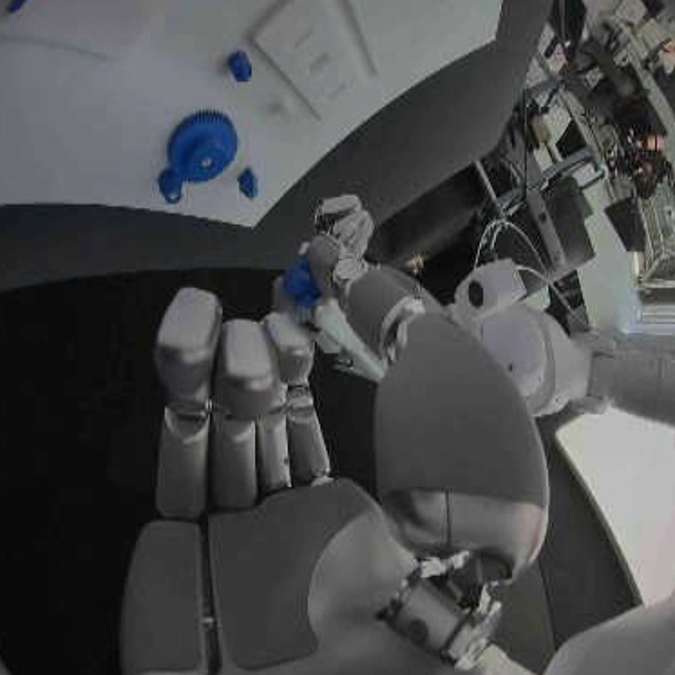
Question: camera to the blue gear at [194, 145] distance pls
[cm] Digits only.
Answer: 15.0

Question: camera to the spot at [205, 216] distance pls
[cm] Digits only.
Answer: 25.5

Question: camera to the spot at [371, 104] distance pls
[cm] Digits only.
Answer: 22.6

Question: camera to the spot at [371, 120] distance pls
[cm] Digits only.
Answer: 25.7

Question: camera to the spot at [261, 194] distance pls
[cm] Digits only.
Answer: 28.4

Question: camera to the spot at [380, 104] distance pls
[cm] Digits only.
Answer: 23.2

